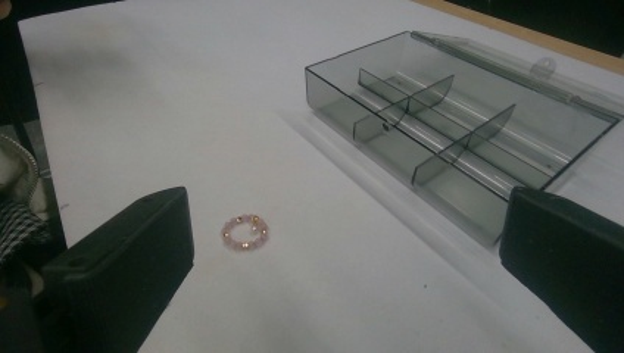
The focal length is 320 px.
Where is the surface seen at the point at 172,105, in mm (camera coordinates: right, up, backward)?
(-130, 66, -298)

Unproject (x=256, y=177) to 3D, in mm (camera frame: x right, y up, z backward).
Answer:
(-40, -1, -234)

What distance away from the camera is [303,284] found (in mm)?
176

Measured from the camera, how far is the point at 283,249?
192 mm

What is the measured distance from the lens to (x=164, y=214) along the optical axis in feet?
0.24

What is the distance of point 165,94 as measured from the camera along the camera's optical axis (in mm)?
311

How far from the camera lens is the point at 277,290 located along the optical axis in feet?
0.57

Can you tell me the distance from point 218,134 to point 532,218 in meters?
0.24

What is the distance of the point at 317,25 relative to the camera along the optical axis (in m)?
0.43

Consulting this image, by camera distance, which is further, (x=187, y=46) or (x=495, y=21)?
(x=495, y=21)

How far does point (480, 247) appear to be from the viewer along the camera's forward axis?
19.2 centimetres

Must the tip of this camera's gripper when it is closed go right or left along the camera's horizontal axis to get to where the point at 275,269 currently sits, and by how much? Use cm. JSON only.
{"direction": "left", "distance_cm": 2.9}

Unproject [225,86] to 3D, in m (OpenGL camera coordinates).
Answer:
(-0.086, 0.091, -0.322)

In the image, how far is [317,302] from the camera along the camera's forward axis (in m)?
0.17

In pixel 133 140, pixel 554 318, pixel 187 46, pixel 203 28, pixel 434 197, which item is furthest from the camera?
pixel 203 28

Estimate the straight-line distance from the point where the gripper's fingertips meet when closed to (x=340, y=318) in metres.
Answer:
0.08

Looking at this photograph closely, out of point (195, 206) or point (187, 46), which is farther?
point (187, 46)

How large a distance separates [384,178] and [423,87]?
0.13 m

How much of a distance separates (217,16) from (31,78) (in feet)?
0.78

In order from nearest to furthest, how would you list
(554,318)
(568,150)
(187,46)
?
1. (554,318)
2. (568,150)
3. (187,46)

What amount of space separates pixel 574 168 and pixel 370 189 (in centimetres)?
15.5

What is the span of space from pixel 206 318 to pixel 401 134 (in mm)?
153

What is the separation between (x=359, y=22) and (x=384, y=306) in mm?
393

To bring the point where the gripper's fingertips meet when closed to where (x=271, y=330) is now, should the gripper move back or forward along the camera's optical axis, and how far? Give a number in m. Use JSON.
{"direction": "forward", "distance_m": 0.047}

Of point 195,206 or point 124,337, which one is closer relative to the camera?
point 124,337

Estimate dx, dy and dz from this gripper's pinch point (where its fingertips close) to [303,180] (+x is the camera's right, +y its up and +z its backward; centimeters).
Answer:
(-1.4, 0.4, -11.9)

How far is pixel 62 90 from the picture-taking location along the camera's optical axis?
0.32m
